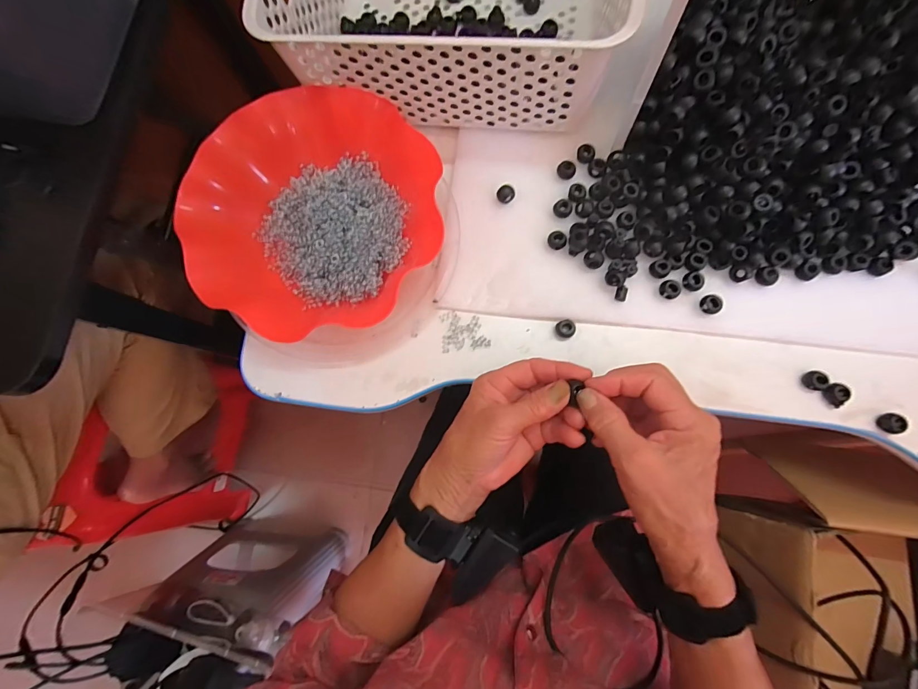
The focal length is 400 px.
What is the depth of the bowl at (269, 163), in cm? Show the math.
Edge pixels: (172, 219), (443, 219)
Real size ≈ 24.9 cm
Size in the image = 443 − 172 = 271 px
Distance = focal length × real size ÷ size in the image = 400 × 24.9 ÷ 271 = 36.8 cm
